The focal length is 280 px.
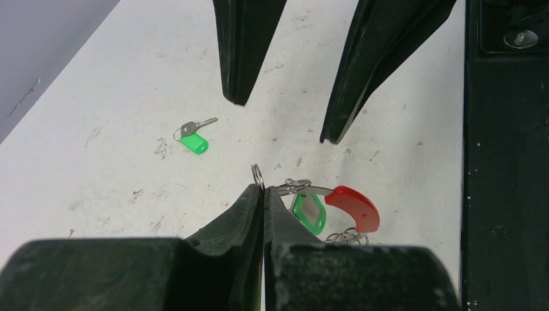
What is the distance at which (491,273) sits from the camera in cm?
21.7

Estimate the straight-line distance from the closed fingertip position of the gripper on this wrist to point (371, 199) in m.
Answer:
0.158

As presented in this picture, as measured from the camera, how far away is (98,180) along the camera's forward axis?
1.260ft

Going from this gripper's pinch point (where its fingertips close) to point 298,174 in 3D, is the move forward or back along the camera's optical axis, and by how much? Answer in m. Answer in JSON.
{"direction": "forward", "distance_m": 0.155}

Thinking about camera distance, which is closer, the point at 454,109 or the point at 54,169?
the point at 454,109

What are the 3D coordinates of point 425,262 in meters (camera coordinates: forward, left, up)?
(0.032, -0.017, -0.012)

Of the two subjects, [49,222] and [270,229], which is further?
[49,222]

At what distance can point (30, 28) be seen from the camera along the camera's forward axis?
0.547 meters

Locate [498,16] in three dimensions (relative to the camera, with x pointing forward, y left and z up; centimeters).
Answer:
(32.9, -26.8, 16.9)

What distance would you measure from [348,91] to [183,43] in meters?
0.472

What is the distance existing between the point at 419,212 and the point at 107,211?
35.7 centimetres

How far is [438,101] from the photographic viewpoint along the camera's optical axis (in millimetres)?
303

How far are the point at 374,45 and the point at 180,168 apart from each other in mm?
306

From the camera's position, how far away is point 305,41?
408 mm

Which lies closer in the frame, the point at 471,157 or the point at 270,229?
the point at 270,229

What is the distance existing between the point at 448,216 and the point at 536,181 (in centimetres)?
7.9

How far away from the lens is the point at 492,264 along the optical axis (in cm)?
21.9

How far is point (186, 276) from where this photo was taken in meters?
0.040

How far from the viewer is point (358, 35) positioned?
0.092 meters

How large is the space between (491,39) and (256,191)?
35.3 centimetres

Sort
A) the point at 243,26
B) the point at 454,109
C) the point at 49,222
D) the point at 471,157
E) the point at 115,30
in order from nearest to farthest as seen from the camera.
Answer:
1. the point at 243,26
2. the point at 471,157
3. the point at 454,109
4. the point at 49,222
5. the point at 115,30

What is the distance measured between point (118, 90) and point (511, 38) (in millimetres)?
559

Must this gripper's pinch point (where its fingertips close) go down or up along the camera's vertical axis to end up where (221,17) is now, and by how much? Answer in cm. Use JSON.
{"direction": "up", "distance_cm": 7.2}

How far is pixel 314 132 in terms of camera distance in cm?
32.6

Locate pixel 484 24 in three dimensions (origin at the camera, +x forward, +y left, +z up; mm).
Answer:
(329, -252, 160)

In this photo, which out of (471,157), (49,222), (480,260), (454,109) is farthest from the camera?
(49,222)

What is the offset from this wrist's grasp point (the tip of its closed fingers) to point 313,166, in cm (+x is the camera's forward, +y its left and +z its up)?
(15.5, -4.9, 0.9)
